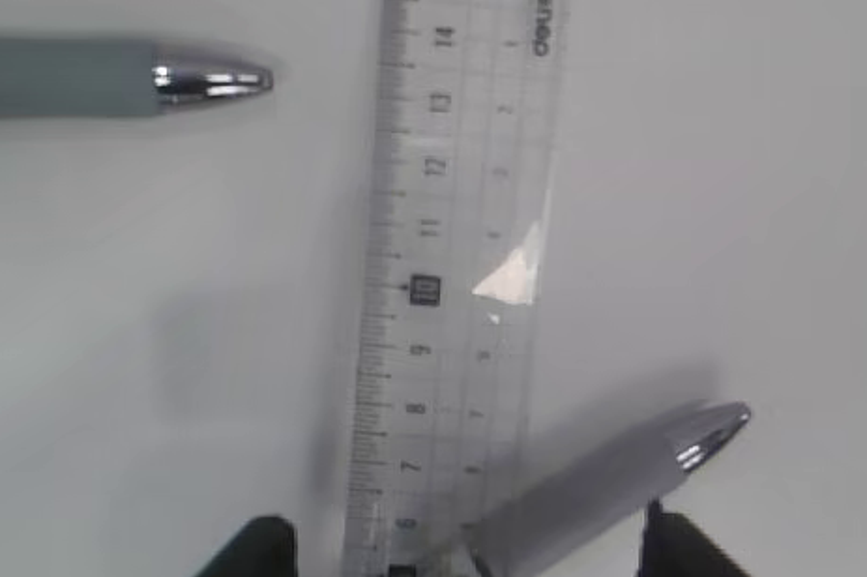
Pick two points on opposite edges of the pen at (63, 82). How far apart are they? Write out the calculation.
True span ≈ 1.1 cm
Opposite edges: (63, 38), (63, 117)
Span in the image = 117 - 38 = 79 px
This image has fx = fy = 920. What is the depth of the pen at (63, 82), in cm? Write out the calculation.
Depth = focal length * true span / span in the image = 920 * 1.1 / 79 = 12.8 cm
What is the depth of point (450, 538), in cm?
16.5
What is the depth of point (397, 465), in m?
0.163
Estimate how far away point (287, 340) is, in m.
0.154
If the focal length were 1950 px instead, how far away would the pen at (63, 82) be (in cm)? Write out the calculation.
Depth = focal length * true span / span in the image = 1950 * 1.1 / 79 = 27.2 cm
